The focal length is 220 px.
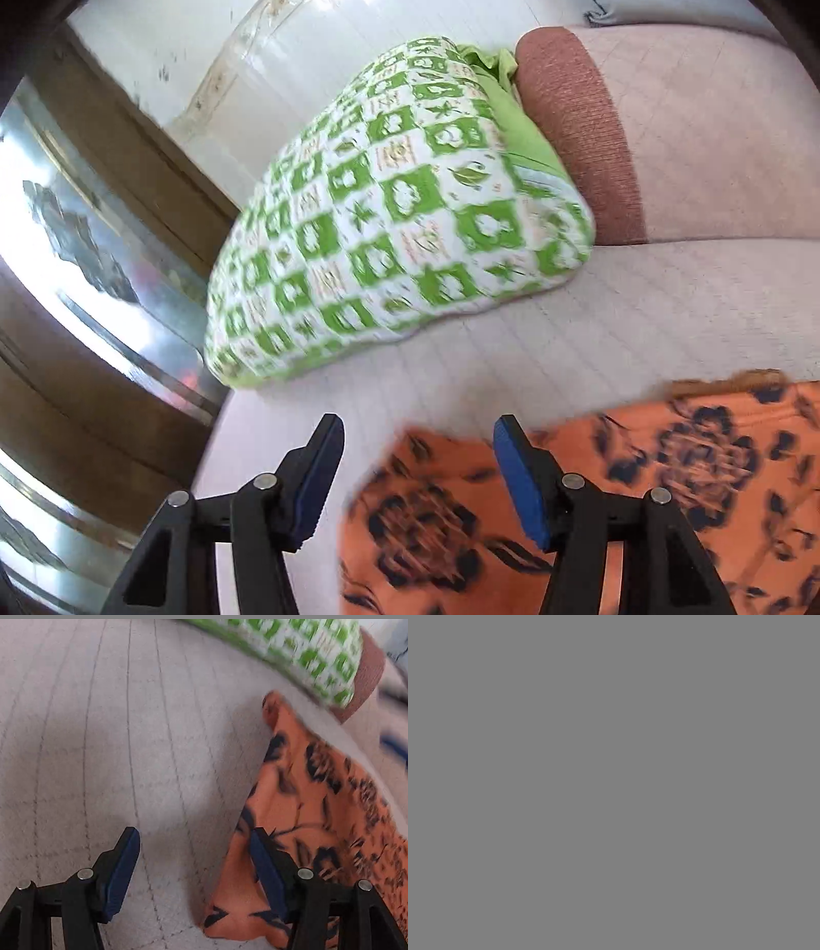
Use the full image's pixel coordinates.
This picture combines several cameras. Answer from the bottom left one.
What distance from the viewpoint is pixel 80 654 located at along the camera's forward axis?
0.165 meters

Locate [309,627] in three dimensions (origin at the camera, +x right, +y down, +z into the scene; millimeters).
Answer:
(168, -239, 246)

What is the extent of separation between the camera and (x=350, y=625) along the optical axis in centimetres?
23.8

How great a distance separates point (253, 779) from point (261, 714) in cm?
9.8

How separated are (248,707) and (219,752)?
0.088 m

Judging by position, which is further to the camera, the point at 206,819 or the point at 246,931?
the point at 206,819

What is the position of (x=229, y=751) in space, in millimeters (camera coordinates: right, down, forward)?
(23, -30, 196)

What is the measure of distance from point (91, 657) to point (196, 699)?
117mm

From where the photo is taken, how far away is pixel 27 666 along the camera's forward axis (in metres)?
0.133

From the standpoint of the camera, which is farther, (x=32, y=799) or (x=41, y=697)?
(x=41, y=697)

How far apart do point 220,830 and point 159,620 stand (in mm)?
295

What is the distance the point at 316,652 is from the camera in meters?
0.270

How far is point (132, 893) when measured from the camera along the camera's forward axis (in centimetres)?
11.5

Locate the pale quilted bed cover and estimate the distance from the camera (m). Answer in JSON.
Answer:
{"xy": [51, 744], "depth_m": 0.125}

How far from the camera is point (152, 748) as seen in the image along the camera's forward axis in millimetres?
161

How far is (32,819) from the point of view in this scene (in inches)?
4.03

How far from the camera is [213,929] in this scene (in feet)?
0.353

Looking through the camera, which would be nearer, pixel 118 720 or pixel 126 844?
pixel 126 844
